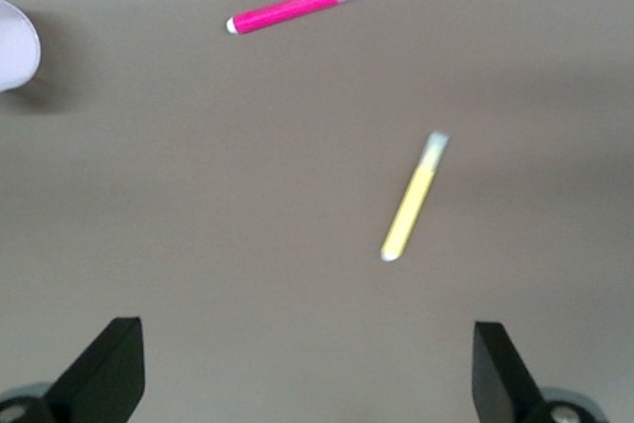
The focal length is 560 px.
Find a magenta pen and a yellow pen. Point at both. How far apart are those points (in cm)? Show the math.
Magenta pen: pixel (304, 6), depth ≈ 48.4 cm
Yellow pen: pixel (411, 197), depth ≈ 52.7 cm
Difference in the image plane ≈ 19.6 cm
Depth difference = 52.7 − 48.4 = 4.3 cm
Distance = √(difference in the image plane² + depth difference²) = √(19.6² + 4.3²) = 20.1 cm
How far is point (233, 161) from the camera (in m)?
0.528
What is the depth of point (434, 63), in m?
0.499
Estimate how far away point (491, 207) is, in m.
0.534
